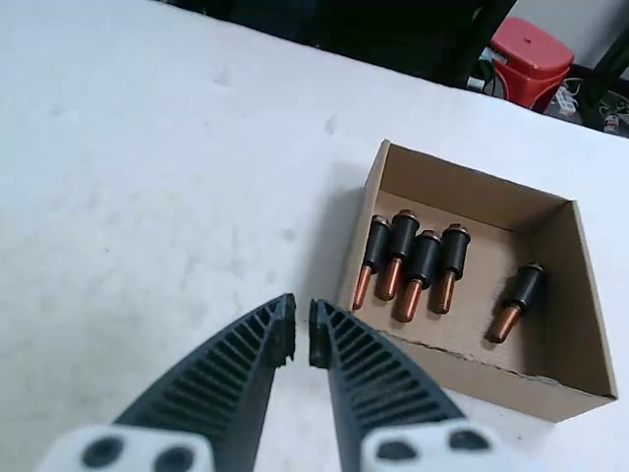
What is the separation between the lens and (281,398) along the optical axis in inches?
9.70

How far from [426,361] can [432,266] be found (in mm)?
77

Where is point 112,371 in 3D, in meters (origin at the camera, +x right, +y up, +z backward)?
(-0.114, -0.072, -0.239)

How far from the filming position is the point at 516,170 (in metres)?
0.41

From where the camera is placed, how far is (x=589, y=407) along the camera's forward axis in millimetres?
245

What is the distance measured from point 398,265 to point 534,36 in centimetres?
115.9

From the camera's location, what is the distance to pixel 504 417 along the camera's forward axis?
0.26 meters

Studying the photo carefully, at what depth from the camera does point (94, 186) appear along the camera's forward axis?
0.31 meters

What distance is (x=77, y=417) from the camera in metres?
0.22

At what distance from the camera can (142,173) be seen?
12.79 inches

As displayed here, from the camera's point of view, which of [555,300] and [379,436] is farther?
[555,300]

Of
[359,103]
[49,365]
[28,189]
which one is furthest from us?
[359,103]

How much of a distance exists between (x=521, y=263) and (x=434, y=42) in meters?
0.44

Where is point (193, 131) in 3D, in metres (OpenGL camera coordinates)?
(-0.107, 0.086, -0.361)

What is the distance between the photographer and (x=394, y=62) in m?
0.69

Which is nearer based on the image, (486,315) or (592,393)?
(592,393)

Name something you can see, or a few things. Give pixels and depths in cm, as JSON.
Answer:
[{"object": "red stool", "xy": [531, 58], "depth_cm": 109.8}]

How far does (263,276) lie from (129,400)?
0.342 ft
